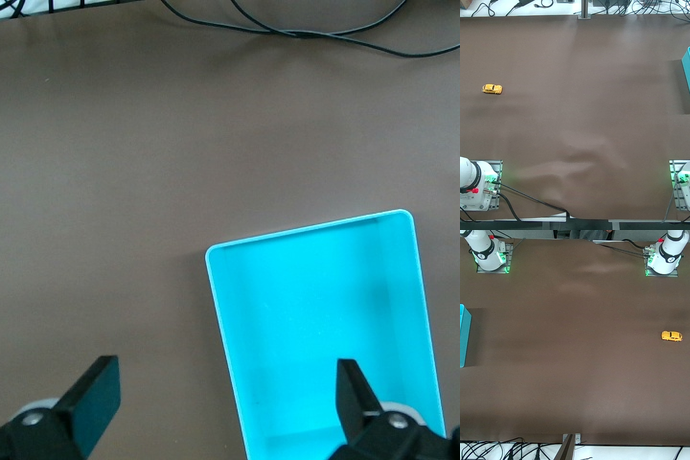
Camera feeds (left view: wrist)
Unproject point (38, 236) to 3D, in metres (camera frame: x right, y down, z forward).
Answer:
(-0.274, 0.009, 0.548)

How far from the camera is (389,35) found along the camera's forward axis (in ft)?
1.589

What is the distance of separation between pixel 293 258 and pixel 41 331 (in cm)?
38.3

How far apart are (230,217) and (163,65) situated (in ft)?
0.748

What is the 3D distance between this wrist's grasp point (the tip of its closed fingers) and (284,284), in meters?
0.365

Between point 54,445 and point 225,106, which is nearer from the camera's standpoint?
point 54,445

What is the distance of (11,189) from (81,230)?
115 mm

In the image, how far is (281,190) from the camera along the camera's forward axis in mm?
513

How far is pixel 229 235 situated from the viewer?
524mm

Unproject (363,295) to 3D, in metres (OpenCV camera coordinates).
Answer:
(0.189, 0.093, 0.510)

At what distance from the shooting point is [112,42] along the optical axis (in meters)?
0.517

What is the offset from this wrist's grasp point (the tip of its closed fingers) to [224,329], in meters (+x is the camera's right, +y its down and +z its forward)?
(-0.006, 0.057, 0.276)

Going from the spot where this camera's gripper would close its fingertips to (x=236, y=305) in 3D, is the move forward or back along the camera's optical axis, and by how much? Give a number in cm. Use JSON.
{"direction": "forward", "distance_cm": 36.1}

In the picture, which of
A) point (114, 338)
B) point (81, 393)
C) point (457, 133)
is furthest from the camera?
point (114, 338)

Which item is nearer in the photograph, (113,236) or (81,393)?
(81,393)

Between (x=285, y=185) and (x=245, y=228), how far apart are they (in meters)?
0.082

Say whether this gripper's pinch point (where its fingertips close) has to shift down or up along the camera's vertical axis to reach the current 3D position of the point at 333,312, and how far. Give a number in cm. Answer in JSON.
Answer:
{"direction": "down", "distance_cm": 5.7}

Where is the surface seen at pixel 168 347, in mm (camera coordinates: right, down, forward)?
(-89, 172, 545)

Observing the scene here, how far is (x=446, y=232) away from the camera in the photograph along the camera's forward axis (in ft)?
1.633

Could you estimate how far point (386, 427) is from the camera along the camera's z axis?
0.098 metres

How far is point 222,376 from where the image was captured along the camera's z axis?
541mm

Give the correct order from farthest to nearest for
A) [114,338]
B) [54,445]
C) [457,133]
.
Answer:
[114,338]
[457,133]
[54,445]

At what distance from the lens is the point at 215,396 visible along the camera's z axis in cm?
54.4

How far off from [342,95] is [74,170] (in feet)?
1.272

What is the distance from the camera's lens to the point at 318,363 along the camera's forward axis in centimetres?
52.4

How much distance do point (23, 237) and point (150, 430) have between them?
13.32 inches

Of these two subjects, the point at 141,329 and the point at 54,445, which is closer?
the point at 54,445
